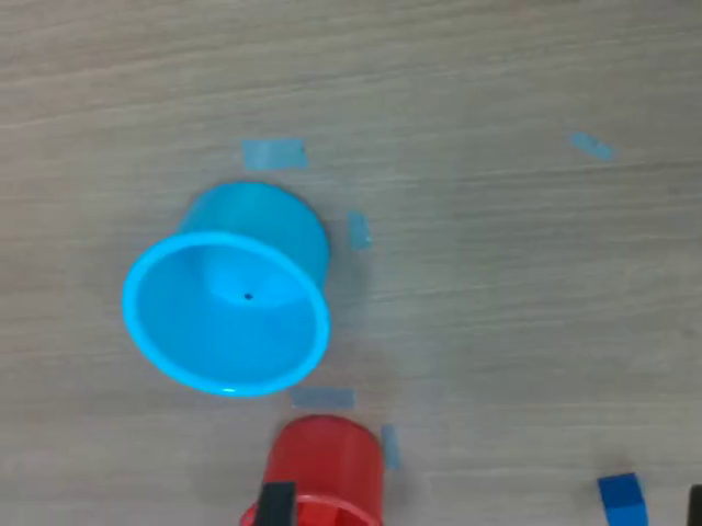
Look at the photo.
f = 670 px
Grasp planning: width of the light blue plastic cup-shaped tub at [225, 309] in millimeters?

approximately 93 mm

The red bin at [325, 454] is how far from the light blue plastic cup-shaped tub at [225, 309] in millimeters?

approximately 114 mm

